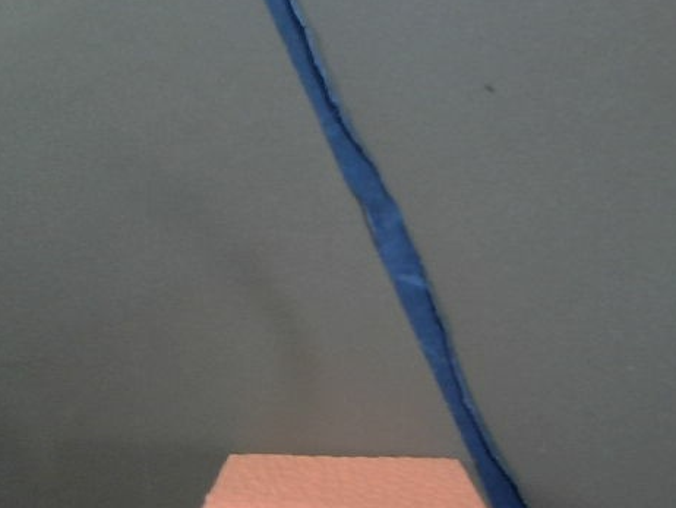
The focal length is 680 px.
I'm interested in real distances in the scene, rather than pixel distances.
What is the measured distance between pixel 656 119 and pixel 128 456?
16.6cm

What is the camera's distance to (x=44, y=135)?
178 mm

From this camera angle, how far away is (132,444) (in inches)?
6.98

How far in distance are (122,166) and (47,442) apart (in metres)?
0.074

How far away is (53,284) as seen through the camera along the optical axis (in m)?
0.178

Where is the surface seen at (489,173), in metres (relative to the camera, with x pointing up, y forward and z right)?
(0.021, 0.181, 0.040)

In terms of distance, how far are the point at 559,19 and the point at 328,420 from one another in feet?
0.404

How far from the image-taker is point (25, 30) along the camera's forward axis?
0.586ft

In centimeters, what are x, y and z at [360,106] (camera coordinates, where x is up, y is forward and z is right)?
(3.9, 18.0, 0.6)

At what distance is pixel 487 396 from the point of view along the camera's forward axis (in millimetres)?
179

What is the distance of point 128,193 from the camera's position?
0.179 metres

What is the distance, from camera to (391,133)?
0.591 ft

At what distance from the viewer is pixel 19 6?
17.9cm

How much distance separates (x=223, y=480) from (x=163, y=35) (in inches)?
4.47

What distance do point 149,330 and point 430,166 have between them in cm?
8.5

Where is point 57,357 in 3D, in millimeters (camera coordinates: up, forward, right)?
(-27, 177, -73)

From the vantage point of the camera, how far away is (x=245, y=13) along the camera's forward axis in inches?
7.09

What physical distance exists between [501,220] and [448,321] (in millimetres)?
30
